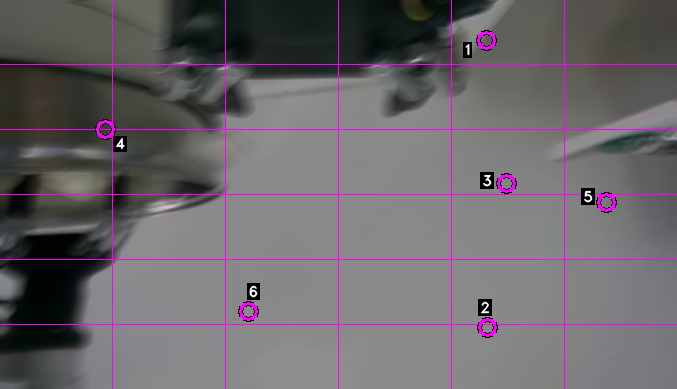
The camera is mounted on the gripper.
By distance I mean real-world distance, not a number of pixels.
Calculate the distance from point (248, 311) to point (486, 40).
Point (486, 40) lies at a distance from point (248, 311) of about 71.5cm.
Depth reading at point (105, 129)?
Point (105, 129) has a depth from the camera of 23.9cm.
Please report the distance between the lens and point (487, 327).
The camera sees point (487, 327) at a depth of 63.5cm.
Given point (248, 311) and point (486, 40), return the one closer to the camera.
Looking at point (248, 311) and point (486, 40), the camera sits closer to point (248, 311).
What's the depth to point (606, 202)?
From the lens, point (606, 202) is about 68.1cm away.
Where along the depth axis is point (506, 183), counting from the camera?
Point (506, 183) appears at a camera distance of 67.7cm.
